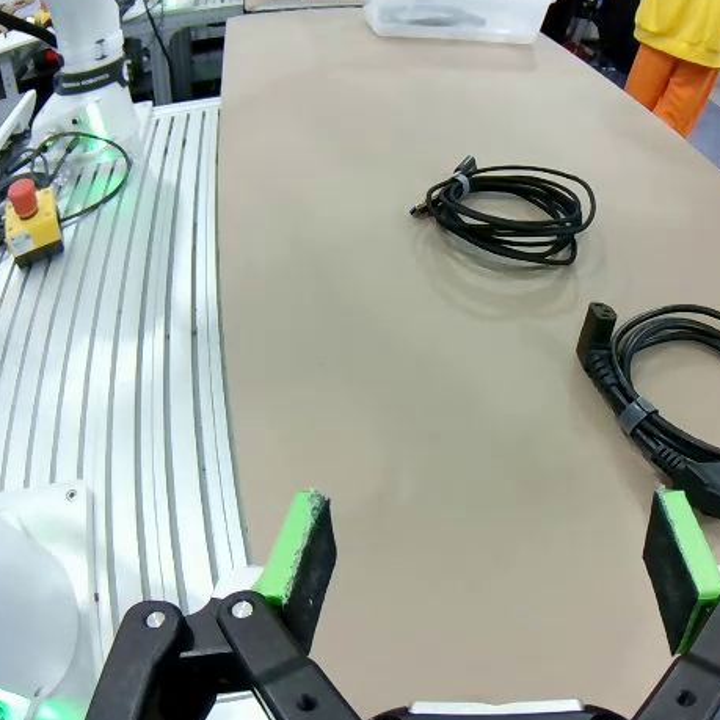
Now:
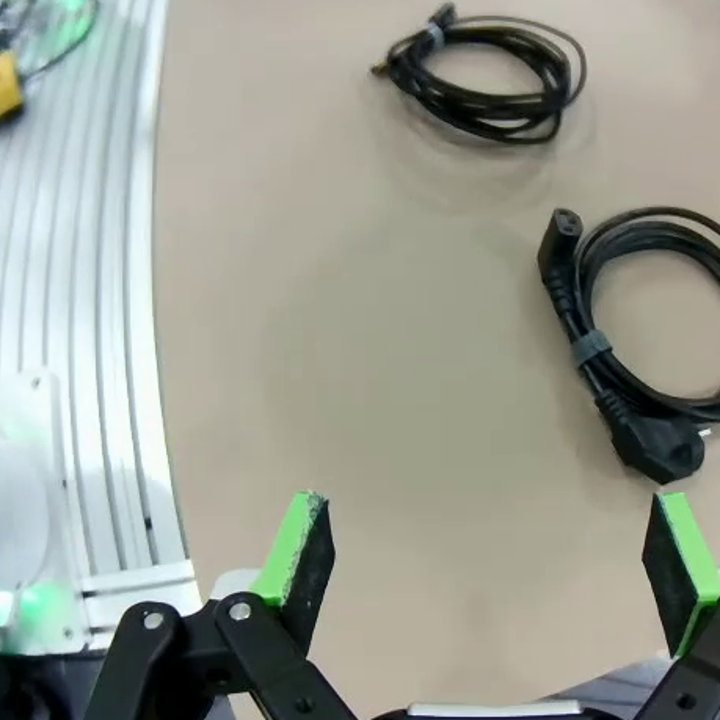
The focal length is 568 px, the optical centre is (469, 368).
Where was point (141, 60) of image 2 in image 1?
[174, 216]
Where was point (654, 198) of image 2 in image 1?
[671, 299]
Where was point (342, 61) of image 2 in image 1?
[382, 205]
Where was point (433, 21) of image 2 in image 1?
[459, 171]
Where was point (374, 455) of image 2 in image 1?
[453, 520]
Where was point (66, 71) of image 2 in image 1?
[100, 219]
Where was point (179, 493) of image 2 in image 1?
[253, 561]
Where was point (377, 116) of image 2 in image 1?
[420, 247]
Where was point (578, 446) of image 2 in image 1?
[641, 503]
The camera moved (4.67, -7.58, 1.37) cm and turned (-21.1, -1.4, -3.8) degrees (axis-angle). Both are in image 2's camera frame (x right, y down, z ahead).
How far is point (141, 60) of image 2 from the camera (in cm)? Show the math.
Same point in image 1: (174, 216)
Lens distortion: too large to triangulate
Estimated depth ≈ 54.1 cm
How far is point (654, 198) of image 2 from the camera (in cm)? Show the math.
Same point in image 1: (671, 299)
Lens distortion: too large to triangulate
Estimated depth ≈ 37.9 cm
